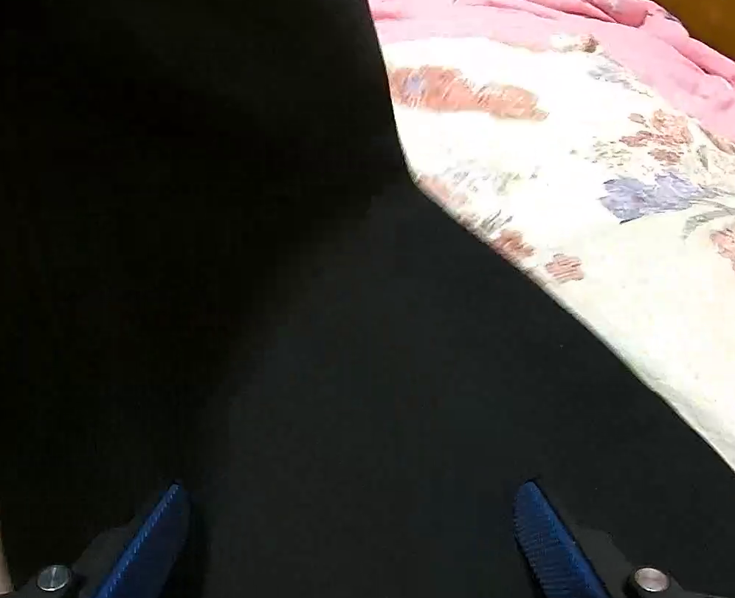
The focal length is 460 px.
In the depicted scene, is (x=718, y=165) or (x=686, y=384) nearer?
(x=686, y=384)

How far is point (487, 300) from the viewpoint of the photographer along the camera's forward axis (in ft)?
0.57

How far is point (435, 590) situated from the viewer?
0.343ft

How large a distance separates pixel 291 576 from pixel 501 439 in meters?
0.08

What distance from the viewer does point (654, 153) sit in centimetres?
31.9

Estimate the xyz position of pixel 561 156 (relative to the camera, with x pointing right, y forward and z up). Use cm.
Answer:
(13.9, 29.8, 10.7)

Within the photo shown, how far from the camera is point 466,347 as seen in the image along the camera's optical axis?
0.16 meters

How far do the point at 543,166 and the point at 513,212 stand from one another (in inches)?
2.78

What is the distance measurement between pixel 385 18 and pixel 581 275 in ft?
2.34

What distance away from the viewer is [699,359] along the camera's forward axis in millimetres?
169

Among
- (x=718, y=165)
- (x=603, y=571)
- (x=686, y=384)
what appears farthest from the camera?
(x=718, y=165)

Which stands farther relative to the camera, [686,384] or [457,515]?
[686,384]

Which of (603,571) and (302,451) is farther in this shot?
(302,451)

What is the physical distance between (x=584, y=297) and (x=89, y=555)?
209mm

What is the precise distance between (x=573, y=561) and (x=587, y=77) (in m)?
0.48

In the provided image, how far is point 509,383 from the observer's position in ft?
0.49

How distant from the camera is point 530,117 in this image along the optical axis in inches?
13.36

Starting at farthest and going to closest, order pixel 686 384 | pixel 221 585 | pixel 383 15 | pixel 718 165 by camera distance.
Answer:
pixel 383 15
pixel 718 165
pixel 686 384
pixel 221 585

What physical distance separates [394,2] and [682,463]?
0.94 meters

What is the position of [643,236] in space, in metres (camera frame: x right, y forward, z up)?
(0.160, 0.230, 0.042)

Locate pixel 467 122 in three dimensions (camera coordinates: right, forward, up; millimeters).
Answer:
(75, 322, 136)

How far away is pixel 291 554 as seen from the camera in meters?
0.11

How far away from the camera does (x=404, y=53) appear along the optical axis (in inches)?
16.03
